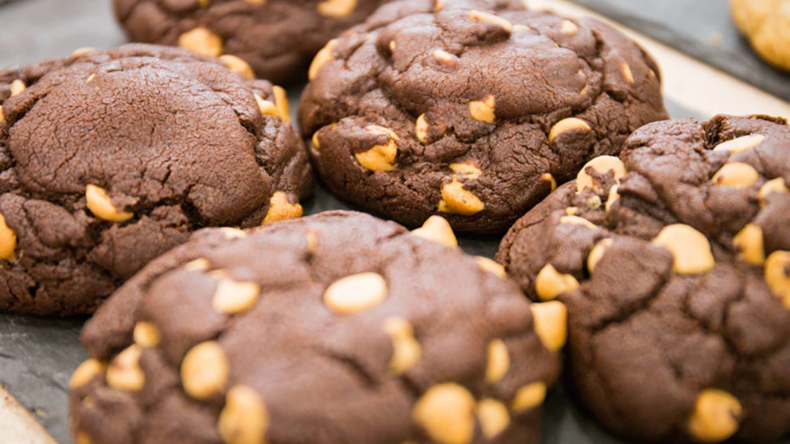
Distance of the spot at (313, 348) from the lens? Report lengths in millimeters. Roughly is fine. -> 143
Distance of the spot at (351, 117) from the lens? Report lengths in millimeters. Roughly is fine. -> 200
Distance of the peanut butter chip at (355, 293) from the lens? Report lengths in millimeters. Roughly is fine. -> 149
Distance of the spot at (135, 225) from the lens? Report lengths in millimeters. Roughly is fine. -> 174
